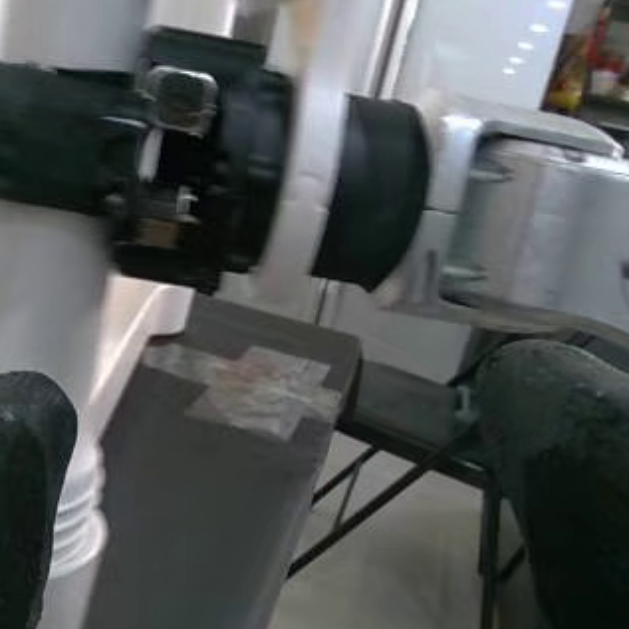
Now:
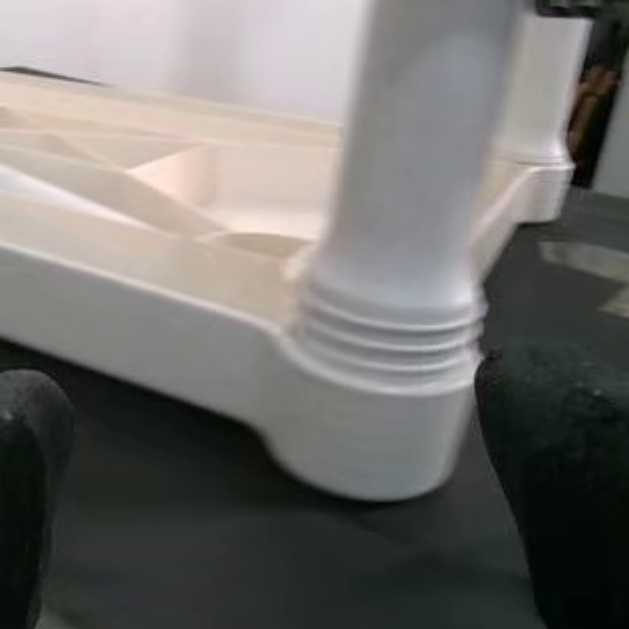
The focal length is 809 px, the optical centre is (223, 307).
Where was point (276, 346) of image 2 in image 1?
out of view
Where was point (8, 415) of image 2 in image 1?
on the gripper
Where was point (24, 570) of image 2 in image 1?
on the gripper
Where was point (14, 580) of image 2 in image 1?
on the gripper
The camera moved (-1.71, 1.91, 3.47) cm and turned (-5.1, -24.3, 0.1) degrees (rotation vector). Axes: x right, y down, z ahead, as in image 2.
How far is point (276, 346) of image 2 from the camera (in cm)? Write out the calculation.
Match in image 1: out of view, so can't triangulate
Depth by eye ≈ 26.1 cm
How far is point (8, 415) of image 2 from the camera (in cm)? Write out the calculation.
Match in image 1: it moves with the camera, so can't triangulate
Depth by eye ≈ 8.6 cm
